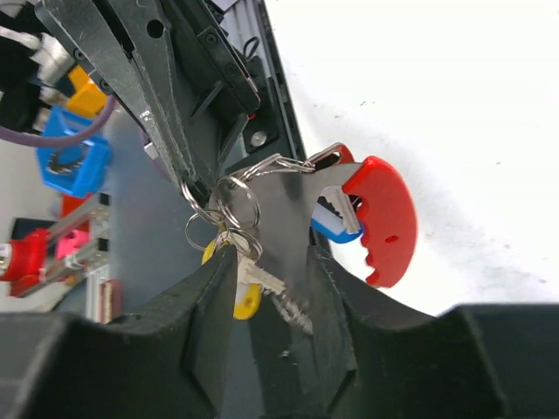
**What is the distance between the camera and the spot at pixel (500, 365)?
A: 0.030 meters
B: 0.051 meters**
A

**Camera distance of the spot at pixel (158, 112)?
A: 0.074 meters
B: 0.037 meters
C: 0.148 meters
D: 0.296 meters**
C

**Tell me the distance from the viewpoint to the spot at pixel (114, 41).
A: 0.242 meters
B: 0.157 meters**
B

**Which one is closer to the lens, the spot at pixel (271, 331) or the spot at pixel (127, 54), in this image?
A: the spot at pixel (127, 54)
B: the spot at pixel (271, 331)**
A

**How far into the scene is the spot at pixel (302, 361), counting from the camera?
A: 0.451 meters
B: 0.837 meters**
A

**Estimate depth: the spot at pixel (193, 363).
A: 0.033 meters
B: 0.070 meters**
B

